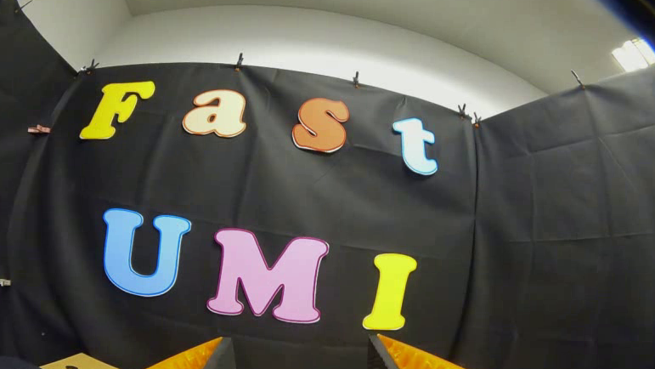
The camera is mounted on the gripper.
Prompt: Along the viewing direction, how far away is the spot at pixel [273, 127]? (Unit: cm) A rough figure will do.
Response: 96 cm

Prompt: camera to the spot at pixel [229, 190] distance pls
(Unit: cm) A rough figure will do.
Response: 84 cm

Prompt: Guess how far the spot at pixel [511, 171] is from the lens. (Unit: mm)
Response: 989 mm

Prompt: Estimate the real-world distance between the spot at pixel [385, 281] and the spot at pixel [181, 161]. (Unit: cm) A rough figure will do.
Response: 83 cm

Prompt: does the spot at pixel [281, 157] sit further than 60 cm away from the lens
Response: yes

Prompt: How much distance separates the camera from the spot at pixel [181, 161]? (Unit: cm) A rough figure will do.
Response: 84 cm

